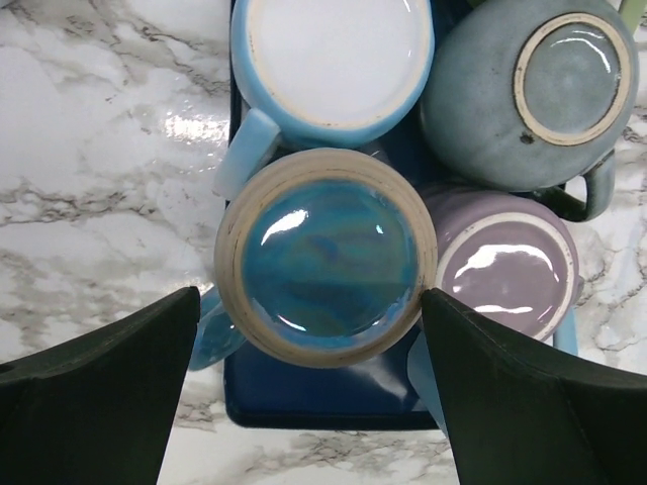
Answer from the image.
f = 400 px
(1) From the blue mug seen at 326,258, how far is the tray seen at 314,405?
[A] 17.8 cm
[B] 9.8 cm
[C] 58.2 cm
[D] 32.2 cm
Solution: [A] 17.8 cm
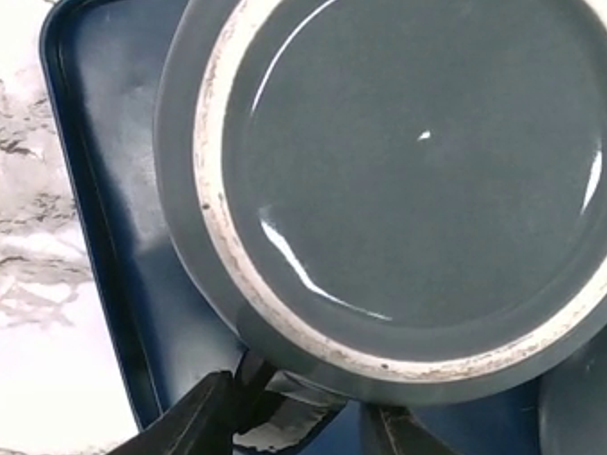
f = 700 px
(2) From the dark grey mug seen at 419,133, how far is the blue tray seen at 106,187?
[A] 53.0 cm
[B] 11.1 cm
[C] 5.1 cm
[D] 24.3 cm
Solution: [B] 11.1 cm
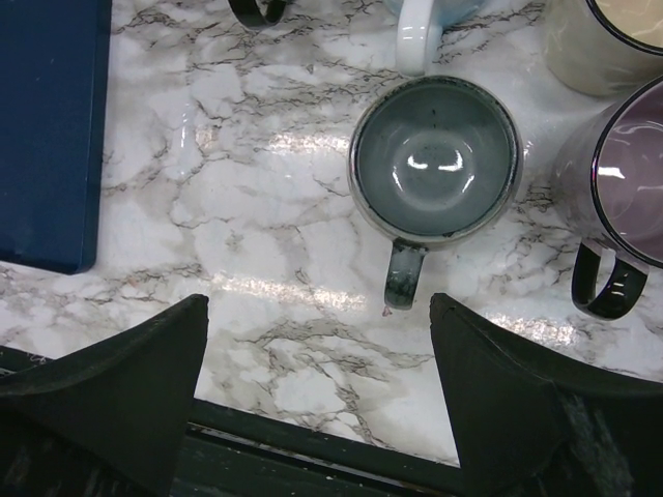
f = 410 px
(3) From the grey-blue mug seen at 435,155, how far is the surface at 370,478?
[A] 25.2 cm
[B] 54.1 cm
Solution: [A] 25.2 cm
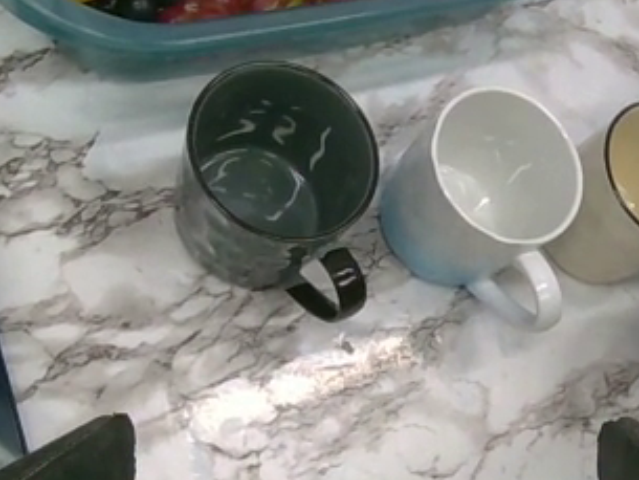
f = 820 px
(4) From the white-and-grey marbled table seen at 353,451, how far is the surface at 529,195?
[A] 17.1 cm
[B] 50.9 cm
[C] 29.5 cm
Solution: [A] 17.1 cm
